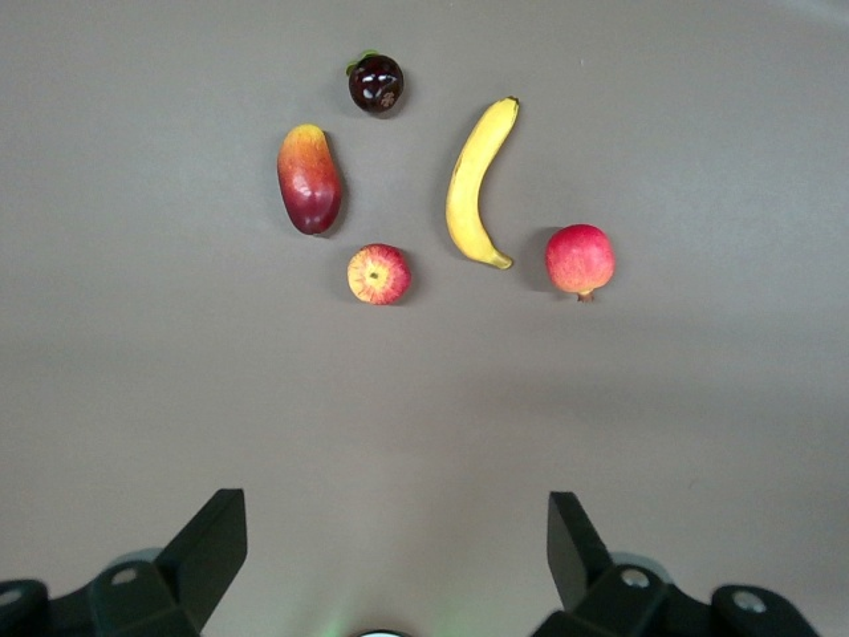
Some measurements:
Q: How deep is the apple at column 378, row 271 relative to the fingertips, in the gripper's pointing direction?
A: 0.419 meters
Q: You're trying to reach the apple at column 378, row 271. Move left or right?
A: Left
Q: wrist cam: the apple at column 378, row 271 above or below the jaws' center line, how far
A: Up 0.085 meters
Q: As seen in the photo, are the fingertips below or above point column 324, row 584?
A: Above
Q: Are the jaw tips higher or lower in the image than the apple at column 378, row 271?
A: Lower
